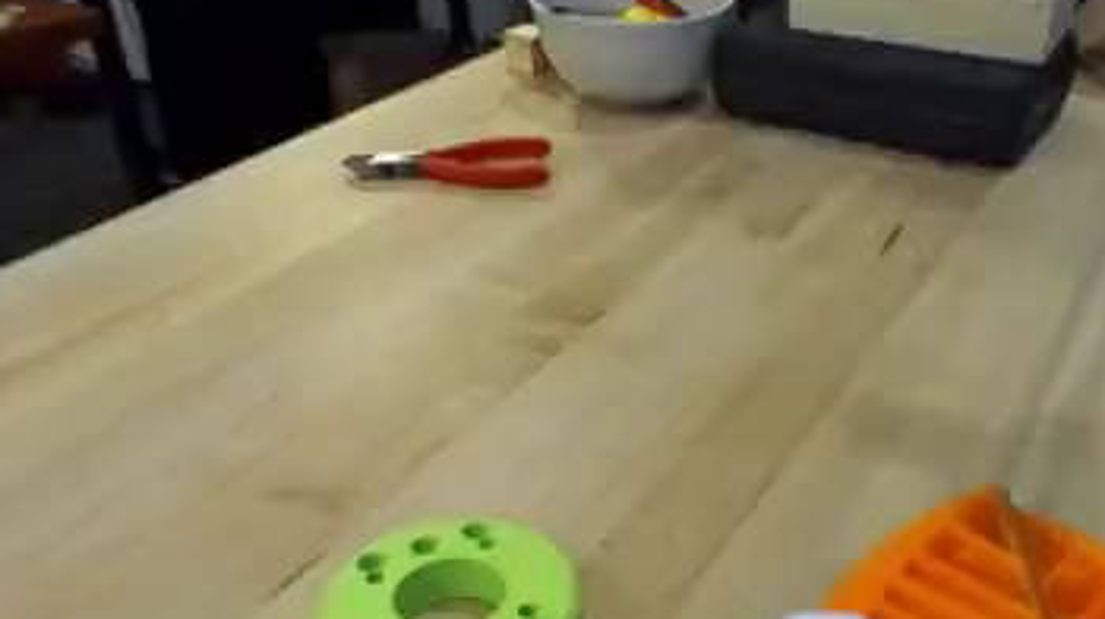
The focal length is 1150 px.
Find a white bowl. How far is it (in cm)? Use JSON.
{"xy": [626, 36], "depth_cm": 79.9}
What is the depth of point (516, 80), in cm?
91.0
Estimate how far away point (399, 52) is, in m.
2.34
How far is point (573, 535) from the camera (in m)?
0.45
